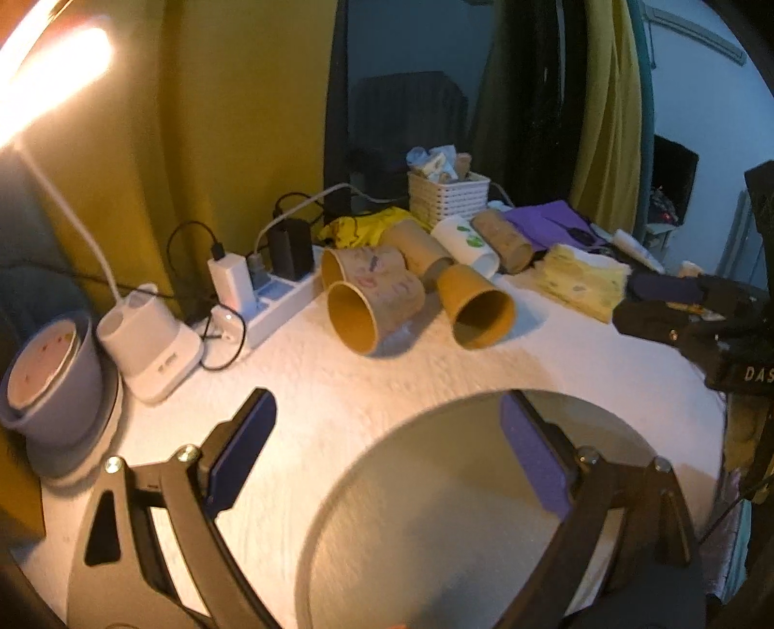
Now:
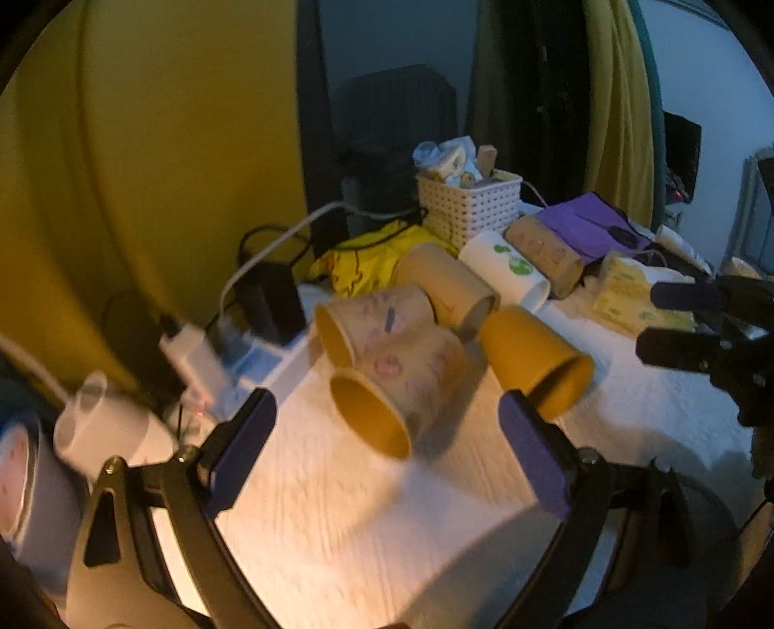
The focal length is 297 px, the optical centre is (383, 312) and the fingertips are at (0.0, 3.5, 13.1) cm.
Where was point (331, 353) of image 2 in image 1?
[329, 288]
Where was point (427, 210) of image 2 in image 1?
[413, 199]
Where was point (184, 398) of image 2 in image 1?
[213, 311]
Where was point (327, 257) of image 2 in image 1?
[334, 224]
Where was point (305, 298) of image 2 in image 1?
[315, 251]
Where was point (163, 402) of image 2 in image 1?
[193, 317]
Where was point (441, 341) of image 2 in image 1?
[406, 278]
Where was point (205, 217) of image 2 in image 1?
[255, 182]
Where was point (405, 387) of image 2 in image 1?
[376, 295]
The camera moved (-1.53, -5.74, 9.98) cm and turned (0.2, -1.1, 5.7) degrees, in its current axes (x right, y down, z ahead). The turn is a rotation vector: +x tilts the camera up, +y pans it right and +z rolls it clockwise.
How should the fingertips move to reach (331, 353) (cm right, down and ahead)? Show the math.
Match in image 1: (329, 288)
Lens distortion: small
Corrected for the turn = (329, 288) rotated by (-0.2, 1.1, -5.7) degrees = (333, 294)
Parallax in y = 294 - 353 = -59 px
Pixels from centre = 294 - 312 = -18 px
Depth = (focal length * move down - pixels from centre * move ahead) / parallax = (297 * (-5.74) - (-18) * 9.98) / (-59) = (-1704.78 - (-179.64)) / (-59) = -1525.14 / (-59) = 25.8 cm
Right of the camera ~ -4.6 cm
Down from the camera ~ 3.7 cm
From the fingertips = (right, down, depth) - fingertips = (-4.6, 3.7, 25.8) - (0.0, 3.5, 13.1) = (-4.6, 0.2, 12.7) cm
Between the fingers? no
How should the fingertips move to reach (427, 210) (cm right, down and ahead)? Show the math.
Match in image 1: (413, 199)
Lens distortion: small
Corrected for the turn = (413, 199) rotated by (-0.2, 1.1, -5.7) degrees = (407, 197)
Parallax in x = 407 - 427 = -20 px
Pixels from centre = 407 - 383 = 24 px
Depth = (focal length * move right - pixels from centre * move ahead) / parallax = (297 * (-1.53) - 24 * 9.98) / (-20) = (-454.41 - 239.52) / (-20) = -693.93 / (-20) = 34.7 cm
Right of the camera ~ 5.4 cm
Down from the camera ~ -12.5 cm
From the fingertips = (right, down, depth) - fingertips = (5.4, -12.5, 34.7) - (0.0, 3.5, 13.1) = (5.4, -16.0, 21.6) cm
Between the fingers? no
